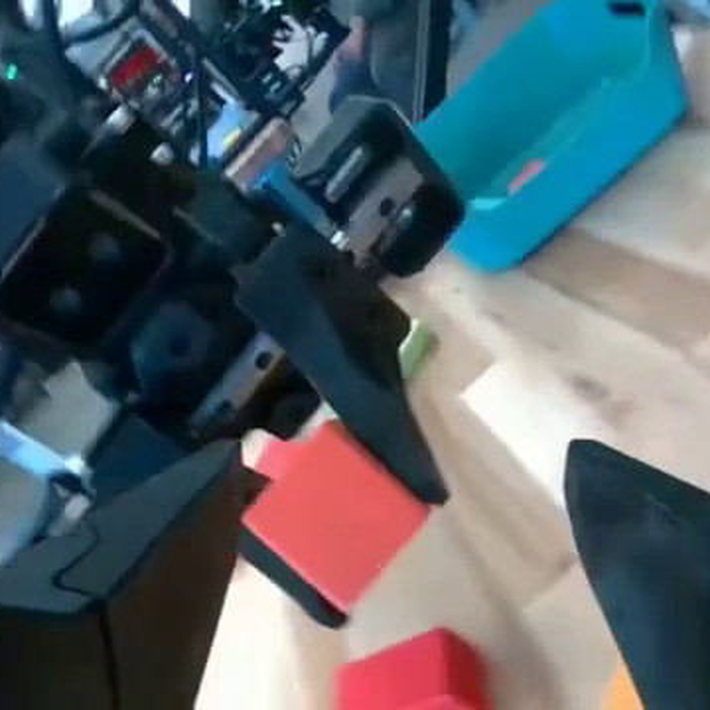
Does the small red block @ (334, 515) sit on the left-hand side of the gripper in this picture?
Yes
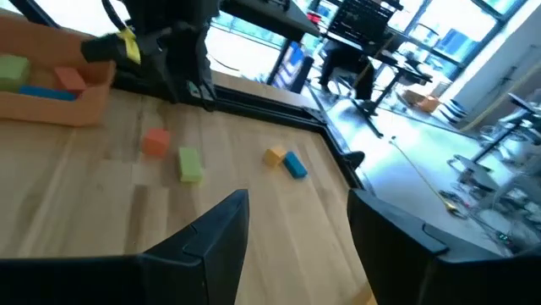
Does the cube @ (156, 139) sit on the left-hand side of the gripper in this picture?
Yes
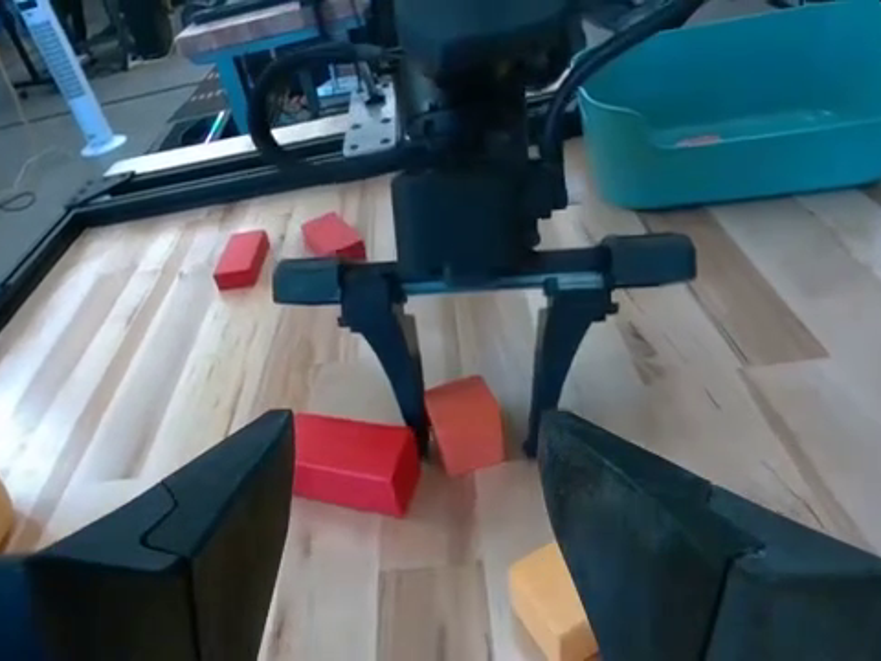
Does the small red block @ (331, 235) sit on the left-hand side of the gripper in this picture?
Yes
